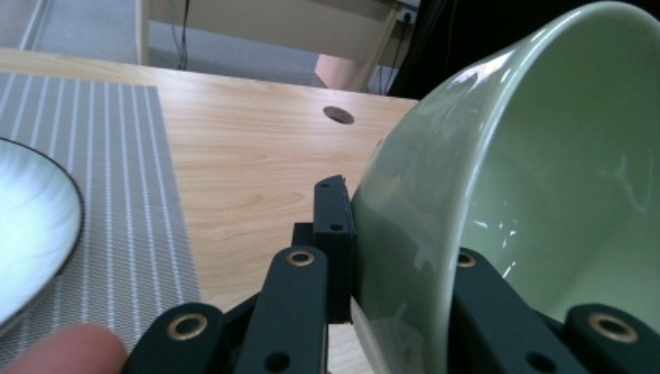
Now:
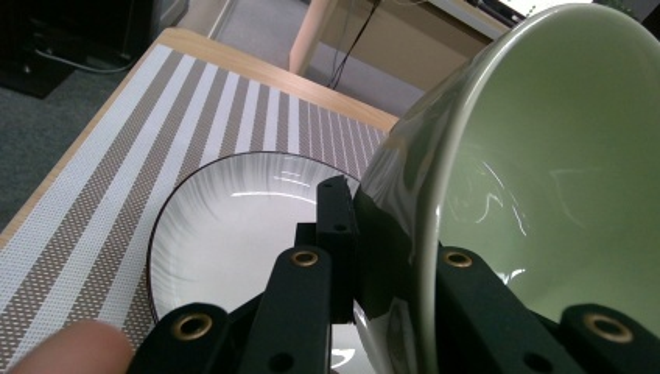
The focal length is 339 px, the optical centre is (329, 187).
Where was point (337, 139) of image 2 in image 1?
[33, 104]
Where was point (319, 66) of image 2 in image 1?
[161, 46]
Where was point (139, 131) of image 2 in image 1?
out of view
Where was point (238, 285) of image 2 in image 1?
out of view
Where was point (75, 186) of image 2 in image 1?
out of view
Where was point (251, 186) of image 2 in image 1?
out of view
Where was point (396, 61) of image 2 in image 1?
[242, 21]
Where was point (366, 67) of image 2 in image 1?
[230, 38]
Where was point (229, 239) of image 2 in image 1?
out of view
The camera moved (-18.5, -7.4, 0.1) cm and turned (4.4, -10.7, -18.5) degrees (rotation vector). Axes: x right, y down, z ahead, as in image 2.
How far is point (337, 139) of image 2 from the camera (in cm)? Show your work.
In image 1: (33, 104)
Lens distortion: small
With the camera's turn undone = (33, 104) rotated by (-4.4, 10.7, 18.5) degrees = (164, 71)
Disparity in x = 164 − 337 = -173 px
Pixels from centre = 164 − 329 = -165 px
Depth = (focal length × move right − pixels from centre × move ahead) ÷ disparity = (339 × (-18.5) − (-165) × 0.1) ÷ (-173) = (-6271.5 − (-16.5)) ÷ (-173) = -6255 ÷ (-173) = 36.2 cm
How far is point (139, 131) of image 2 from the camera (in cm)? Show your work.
In image 1: out of view, so can't triangulate
Estimated depth ≈ 24.3 cm
